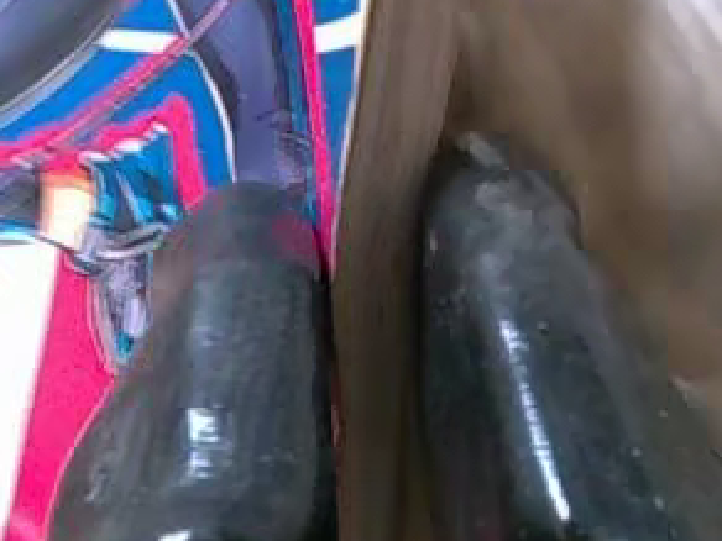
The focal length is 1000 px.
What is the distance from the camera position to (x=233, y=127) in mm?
119

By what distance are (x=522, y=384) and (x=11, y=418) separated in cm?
9.5

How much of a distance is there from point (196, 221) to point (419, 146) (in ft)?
0.075

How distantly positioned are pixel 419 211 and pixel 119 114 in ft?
0.190

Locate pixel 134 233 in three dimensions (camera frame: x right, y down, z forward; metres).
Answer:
(-0.030, -0.005, 0.129)

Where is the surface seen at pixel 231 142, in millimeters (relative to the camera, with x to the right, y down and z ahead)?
(-16, -15, 119)

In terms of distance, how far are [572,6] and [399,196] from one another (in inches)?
1.34

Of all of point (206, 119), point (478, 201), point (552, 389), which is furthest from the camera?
point (206, 119)

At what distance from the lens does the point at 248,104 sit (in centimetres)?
11.6

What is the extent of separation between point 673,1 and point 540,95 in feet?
0.058

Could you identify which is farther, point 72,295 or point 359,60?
point 72,295

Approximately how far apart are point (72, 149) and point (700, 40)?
8.4 cm

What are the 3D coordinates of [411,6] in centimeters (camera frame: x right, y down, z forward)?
(0.5, -2.5, 9.4)

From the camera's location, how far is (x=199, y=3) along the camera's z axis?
0.126 metres

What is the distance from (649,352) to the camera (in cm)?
7.3

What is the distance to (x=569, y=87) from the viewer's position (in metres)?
0.107

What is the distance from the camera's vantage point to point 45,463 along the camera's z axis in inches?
5.21

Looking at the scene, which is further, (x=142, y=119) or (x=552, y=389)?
(x=142, y=119)

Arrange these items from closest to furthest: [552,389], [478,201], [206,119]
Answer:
[552,389], [478,201], [206,119]

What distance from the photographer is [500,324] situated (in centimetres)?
6.9

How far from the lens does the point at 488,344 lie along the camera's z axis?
0.222 ft

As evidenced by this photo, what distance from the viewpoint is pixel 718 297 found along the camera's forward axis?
0.333ft
